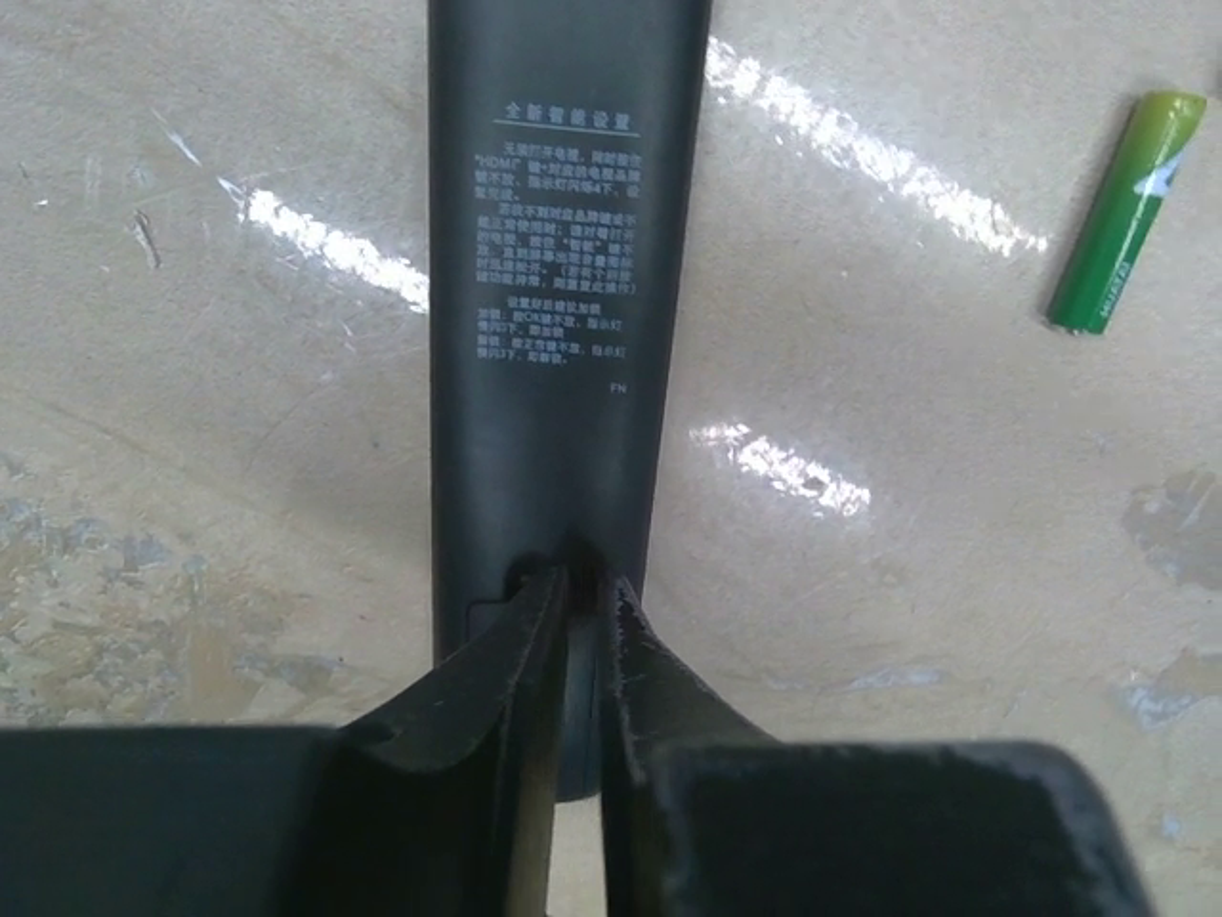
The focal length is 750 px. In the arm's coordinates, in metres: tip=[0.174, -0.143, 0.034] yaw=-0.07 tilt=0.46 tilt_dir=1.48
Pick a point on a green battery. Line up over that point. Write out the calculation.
Green battery: pixel (1165, 119)
Going straight down, the gripper lands at: (584, 533)
Error right in the picture ≈ 0.103 m
Error up in the picture ≈ 0.087 m
Picture right, in the arm's axes = (cos(yaw), sin(yaw)) = (cos(-0.07), sin(-0.07)) = (0.998, -0.070)
Picture up, in the arm's axes = (-sin(yaw), cos(yaw)) = (0.070, 0.998)
Move = error right · picture right + error up · picture up = 0.103 · (0.998, -0.070) + 0.087 · (0.070, 0.998) = (0.109, 0.080) m
New position = tip + move = (0.174, -0.143) + (0.109, 0.080) = (0.283, -0.063) m
Length of the move = √(0.109² + 0.080²) = 0.135 m
Already lined up (within 0.02 m)? 0.135 ≥ 0.02, so no
